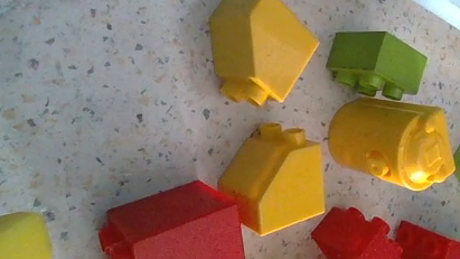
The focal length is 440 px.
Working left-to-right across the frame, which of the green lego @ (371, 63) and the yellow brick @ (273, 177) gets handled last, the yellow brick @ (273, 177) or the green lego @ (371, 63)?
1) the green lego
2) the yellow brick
1
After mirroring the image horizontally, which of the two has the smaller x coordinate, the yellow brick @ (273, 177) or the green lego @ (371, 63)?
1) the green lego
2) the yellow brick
1
